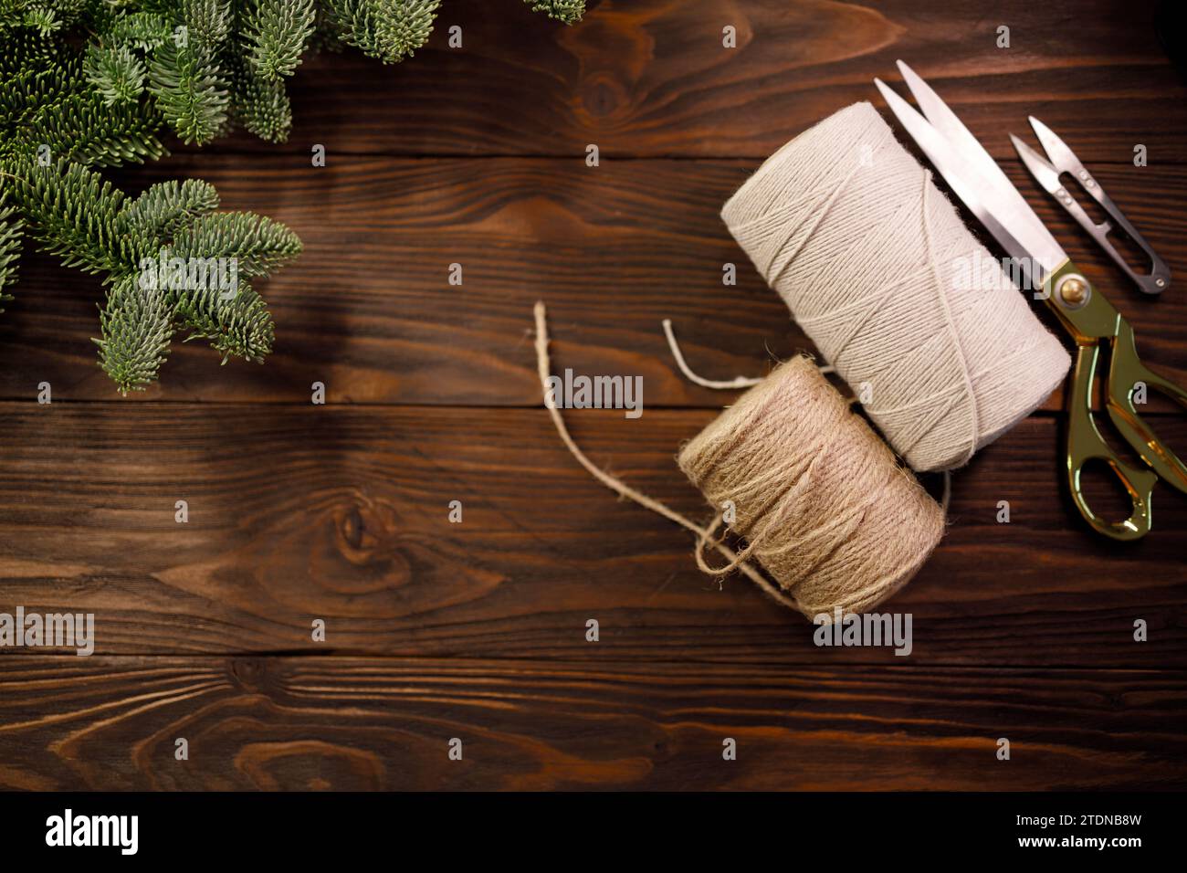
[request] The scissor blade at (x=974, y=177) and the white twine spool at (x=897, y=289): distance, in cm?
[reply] Estimated: 9.4 cm.
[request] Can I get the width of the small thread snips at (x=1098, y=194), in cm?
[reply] Somewhere near 2.1 cm.
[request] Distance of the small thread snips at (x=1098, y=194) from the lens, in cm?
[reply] The depth is 54.7 cm.
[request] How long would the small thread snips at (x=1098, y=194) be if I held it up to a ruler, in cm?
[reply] Best guess, 11.2 cm.
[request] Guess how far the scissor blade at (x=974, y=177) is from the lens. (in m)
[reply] Close to 0.536 m.
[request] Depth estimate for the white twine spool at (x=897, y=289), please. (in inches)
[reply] 19.2 in.
